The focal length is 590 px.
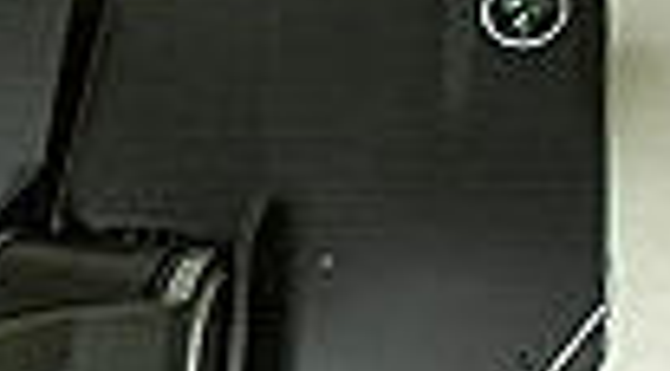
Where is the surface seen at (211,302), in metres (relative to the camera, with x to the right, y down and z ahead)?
(-0.074, 0.071, 0.349)

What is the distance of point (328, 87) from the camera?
0.433m

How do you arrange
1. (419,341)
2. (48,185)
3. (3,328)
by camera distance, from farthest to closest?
(48,185) > (419,341) > (3,328)

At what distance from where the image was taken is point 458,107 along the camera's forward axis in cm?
42.4

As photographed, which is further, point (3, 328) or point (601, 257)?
point (601, 257)

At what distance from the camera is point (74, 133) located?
0.491 metres

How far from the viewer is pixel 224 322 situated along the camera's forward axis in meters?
0.365

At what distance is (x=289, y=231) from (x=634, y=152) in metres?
0.435

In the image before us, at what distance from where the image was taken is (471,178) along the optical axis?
1.366 ft

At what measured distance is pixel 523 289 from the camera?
1.317ft

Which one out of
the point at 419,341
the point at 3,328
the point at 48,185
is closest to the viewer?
the point at 3,328

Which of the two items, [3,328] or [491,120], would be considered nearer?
[3,328]

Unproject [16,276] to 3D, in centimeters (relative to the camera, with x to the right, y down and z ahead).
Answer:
(-20.1, 5.8, 35.0)

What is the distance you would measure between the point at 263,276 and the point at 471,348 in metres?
0.143

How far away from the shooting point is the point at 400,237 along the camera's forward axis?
41.2cm

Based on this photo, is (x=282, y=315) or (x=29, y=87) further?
(x=29, y=87)

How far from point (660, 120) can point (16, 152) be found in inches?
25.22

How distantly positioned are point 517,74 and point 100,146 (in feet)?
1.099

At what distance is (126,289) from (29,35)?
0.284 meters

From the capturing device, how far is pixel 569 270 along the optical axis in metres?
0.401

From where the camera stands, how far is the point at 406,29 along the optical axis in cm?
43.5

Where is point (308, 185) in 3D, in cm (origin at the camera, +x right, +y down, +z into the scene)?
(-1.9, 0.0, 42.0)

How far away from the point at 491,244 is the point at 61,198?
343 millimetres
